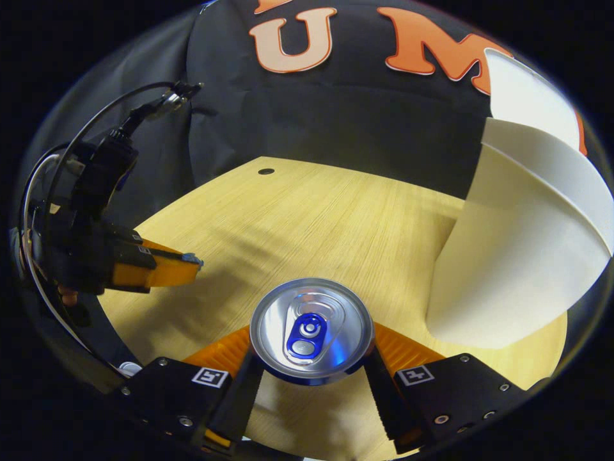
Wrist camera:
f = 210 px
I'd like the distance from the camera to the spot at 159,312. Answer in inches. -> About 8.3 in from the camera.
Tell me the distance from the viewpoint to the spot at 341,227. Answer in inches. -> Estimated at 13.7 in.
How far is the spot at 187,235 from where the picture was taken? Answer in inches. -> It's roughly 13.5 in from the lens.
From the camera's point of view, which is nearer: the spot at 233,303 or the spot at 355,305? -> The spot at 355,305 is nearer.
